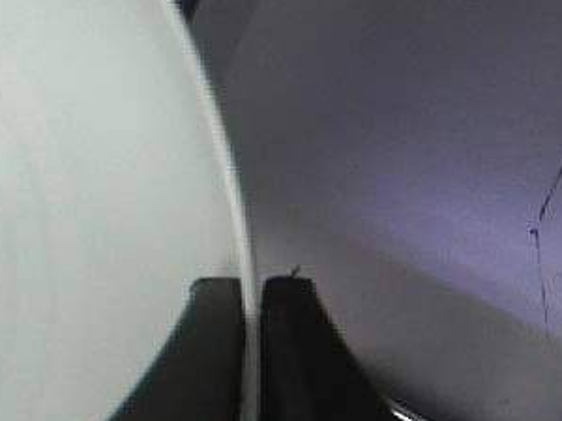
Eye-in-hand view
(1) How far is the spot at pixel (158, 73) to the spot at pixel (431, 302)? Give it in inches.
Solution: approx 38.9 in
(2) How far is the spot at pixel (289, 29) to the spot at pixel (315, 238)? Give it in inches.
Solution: approx 10.9 in
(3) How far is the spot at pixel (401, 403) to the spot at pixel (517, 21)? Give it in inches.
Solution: approx 19.0 in
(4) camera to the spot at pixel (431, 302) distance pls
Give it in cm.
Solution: 109.5 cm from the camera.
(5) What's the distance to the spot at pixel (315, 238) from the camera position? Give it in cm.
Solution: It's roughly 118.9 cm from the lens.
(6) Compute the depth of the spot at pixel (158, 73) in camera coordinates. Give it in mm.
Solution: About 135 mm from the camera.
